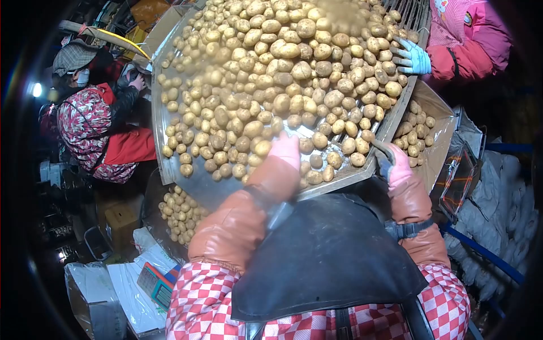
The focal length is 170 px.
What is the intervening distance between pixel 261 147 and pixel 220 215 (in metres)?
0.252

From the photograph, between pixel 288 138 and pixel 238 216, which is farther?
pixel 288 138

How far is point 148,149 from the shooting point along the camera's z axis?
85.5 centimetres

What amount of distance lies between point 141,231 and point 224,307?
1310mm

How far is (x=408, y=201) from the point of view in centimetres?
30.5

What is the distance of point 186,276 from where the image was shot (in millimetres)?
200

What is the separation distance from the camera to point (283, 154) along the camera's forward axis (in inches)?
16.27

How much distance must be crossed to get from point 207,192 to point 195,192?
62mm

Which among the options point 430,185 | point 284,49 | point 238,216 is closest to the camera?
point 238,216

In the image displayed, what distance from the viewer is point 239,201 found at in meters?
0.336

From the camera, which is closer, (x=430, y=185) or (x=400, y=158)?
(x=400, y=158)

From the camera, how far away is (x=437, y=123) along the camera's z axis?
535mm

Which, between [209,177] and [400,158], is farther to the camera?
[209,177]

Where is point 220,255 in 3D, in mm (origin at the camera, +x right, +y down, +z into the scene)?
(-100, 139, 246)

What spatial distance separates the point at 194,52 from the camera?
1.615ft

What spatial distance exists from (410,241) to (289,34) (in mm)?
597

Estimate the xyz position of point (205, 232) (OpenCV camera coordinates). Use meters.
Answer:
(-0.135, 0.109, 0.272)

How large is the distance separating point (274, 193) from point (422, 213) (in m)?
0.337

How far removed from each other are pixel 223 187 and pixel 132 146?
2.310 feet

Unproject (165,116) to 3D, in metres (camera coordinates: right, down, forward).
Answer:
(-0.511, -0.233, 0.613)

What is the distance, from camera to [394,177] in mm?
336

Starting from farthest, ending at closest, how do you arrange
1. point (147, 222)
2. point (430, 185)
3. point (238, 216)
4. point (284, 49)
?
point (147, 222), point (430, 185), point (284, 49), point (238, 216)

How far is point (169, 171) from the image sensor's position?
2.052 ft
